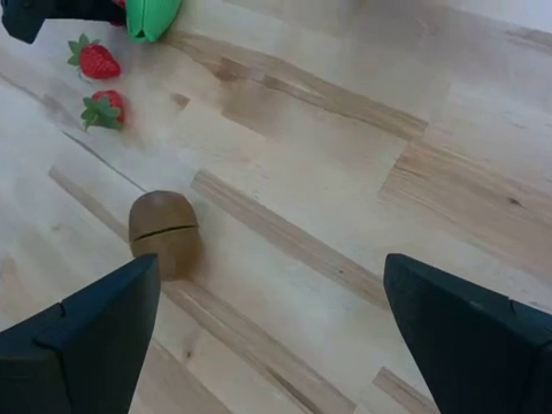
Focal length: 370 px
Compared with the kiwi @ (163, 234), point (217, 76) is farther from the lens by 0.06 meters.
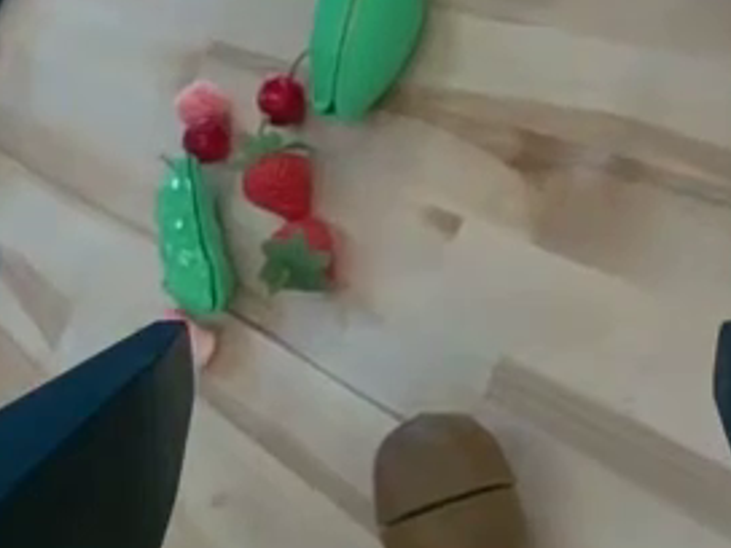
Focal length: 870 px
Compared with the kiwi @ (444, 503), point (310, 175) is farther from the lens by 0.14 meters.
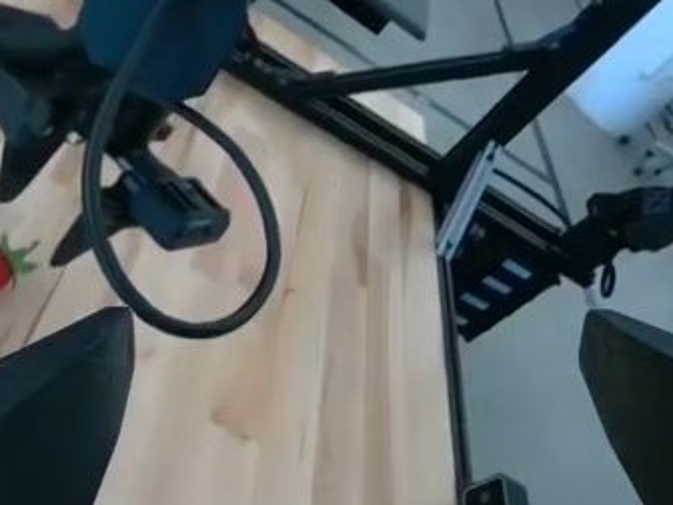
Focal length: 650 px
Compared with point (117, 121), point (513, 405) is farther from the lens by 1.74 meters.
